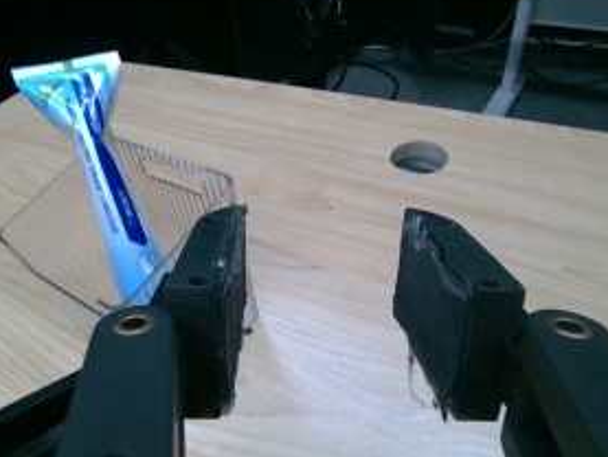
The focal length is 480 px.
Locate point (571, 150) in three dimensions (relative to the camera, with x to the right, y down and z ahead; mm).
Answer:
(228, -67, 415)

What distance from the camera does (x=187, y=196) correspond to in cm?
28.4

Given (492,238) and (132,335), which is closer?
(132,335)

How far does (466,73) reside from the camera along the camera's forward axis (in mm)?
1771

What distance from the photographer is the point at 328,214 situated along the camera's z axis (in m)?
0.391

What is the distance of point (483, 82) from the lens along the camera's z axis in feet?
5.610

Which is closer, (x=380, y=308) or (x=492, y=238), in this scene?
(x=380, y=308)

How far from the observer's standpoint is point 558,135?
17.00 inches

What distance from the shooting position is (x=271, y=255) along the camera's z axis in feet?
1.197

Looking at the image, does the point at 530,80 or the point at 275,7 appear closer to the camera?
the point at 275,7

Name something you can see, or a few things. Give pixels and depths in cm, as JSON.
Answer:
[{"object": "tube", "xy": [99, 174], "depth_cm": 25.4}]

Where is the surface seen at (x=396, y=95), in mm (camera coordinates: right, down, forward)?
(326, -473, 1713)

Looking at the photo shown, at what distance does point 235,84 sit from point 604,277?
0.429 meters

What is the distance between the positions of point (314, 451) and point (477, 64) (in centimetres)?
182.7

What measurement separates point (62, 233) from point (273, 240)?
0.500 feet

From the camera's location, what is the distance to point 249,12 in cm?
141.4

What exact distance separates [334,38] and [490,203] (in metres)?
1.594

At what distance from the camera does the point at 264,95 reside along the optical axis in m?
0.543
